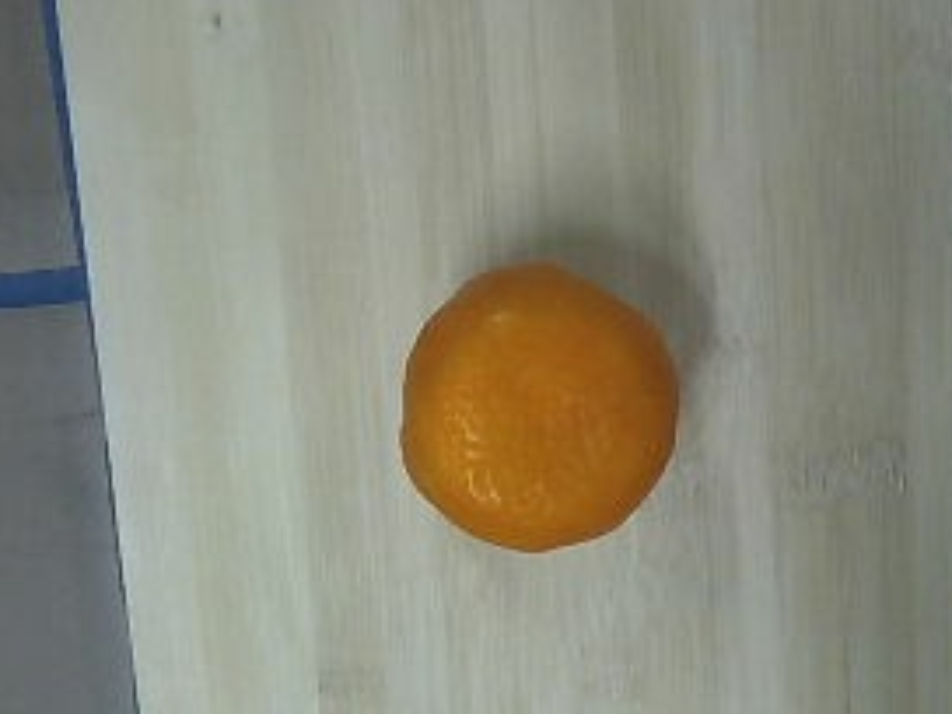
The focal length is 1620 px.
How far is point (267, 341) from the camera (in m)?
0.459
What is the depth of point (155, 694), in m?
0.478
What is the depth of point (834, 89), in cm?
44.6
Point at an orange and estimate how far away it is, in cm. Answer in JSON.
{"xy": [540, 404], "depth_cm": 39.1}
